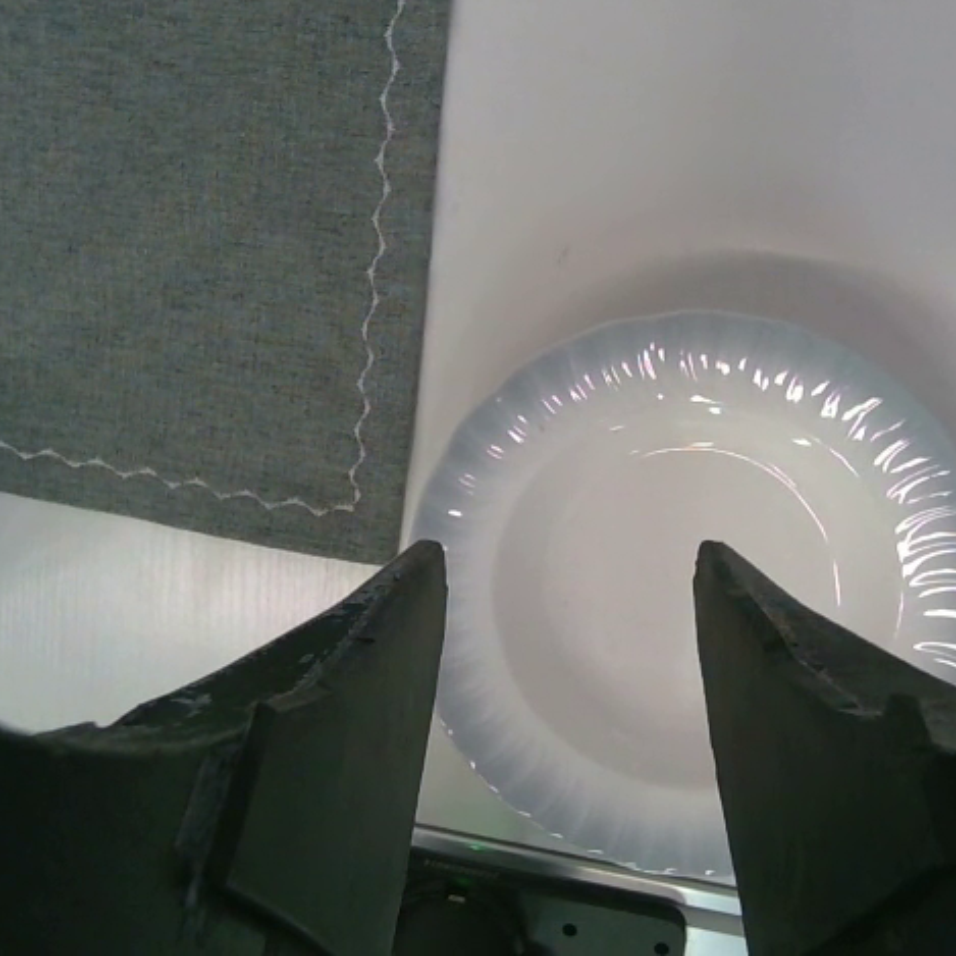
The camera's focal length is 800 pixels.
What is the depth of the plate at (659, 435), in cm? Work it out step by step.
Physical size ≈ 20.6 cm
Edges: (459, 748), (915, 403)
Size in pixels = √((915 − 459)² + (748 − 403)²) = 572 px
Depth = focal length × physical size / size in pixels = 800 × 20.6 / 572 = 28.8 cm
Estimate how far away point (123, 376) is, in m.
0.334
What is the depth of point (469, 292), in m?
0.312
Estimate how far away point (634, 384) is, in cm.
27.7
